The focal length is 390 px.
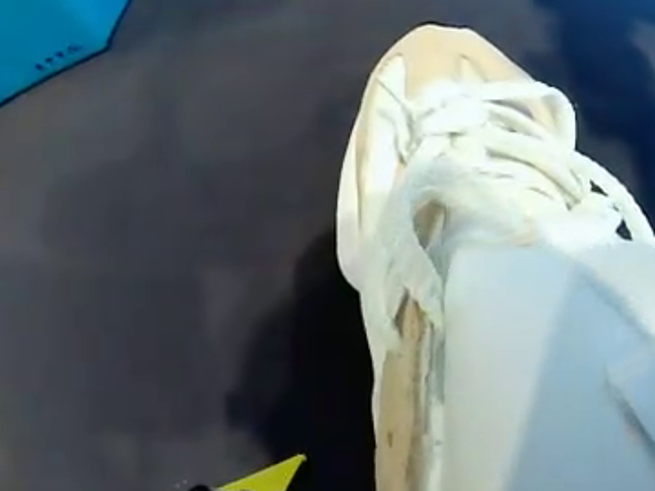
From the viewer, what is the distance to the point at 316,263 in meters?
0.181

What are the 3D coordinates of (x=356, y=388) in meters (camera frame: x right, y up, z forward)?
(0.012, -0.065, 0.165)

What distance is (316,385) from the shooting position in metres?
0.167

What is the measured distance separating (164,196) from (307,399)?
0.433 ft

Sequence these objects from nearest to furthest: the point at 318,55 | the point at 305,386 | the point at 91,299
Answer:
the point at 305,386, the point at 91,299, the point at 318,55

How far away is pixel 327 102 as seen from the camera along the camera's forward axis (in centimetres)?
20.3

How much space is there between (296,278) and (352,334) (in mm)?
37

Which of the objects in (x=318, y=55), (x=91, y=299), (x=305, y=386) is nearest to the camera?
(x=305, y=386)

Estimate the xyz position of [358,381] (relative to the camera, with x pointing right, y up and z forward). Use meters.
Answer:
(0.013, -0.061, 0.165)

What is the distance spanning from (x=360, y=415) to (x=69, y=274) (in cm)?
18.8

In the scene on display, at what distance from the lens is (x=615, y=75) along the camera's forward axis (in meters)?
0.196

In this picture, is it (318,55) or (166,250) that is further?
(318,55)

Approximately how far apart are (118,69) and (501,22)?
26.7 cm

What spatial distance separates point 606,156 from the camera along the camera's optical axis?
0.593 ft

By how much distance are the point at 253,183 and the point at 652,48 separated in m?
0.329

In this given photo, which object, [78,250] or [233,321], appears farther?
[78,250]

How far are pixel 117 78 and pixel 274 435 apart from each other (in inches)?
10.15

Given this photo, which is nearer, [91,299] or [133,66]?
[91,299]

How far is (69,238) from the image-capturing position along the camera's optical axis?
202 mm

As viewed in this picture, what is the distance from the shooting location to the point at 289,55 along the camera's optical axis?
21.5 cm

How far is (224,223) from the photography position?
19.1cm

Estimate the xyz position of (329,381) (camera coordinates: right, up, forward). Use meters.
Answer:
(0.000, -0.061, 0.167)

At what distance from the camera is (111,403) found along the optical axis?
175 mm
